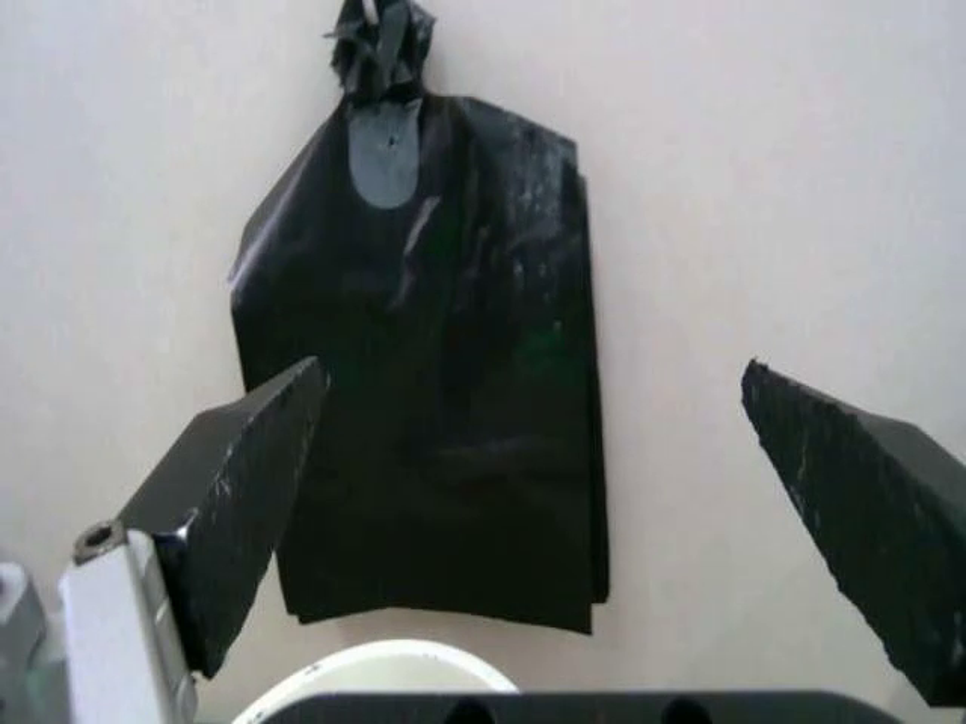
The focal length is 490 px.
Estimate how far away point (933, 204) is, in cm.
36.8
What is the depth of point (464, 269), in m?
0.397
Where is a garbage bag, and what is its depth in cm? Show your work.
Position in the image: (414, 255)
Endpoints: (235, 329), (592, 308)
Span in the image = √((592 - 235)² + (329 - 308)²) = 358 px
Actual span ≈ 30.6 cm
Distance from the camera = focal length · actual span / span in the image = 490 · 30.6 / 358 = 41.9 cm
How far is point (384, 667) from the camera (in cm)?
37.0
